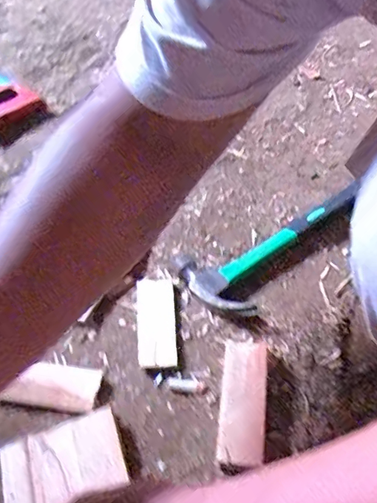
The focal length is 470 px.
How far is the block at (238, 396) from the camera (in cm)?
40.9
